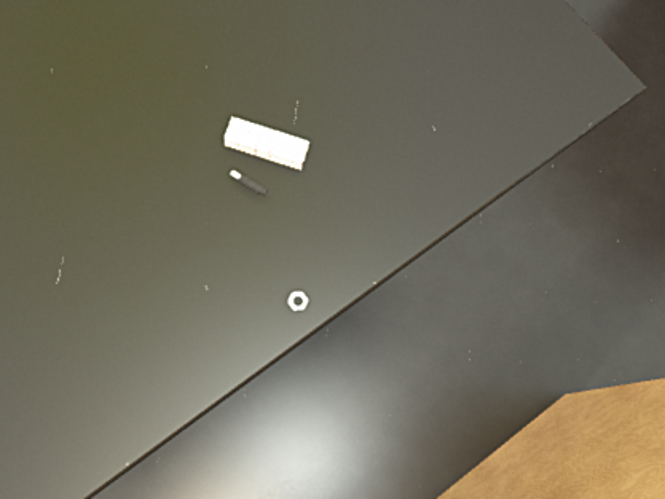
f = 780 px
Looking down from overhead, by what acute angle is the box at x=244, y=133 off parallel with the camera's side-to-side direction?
17°.
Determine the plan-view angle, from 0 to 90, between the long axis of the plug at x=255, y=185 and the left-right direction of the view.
31°.
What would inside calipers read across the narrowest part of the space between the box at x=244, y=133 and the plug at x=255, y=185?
2.4 cm.
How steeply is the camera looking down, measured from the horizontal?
75°.
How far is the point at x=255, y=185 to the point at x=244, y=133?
5.4 cm.
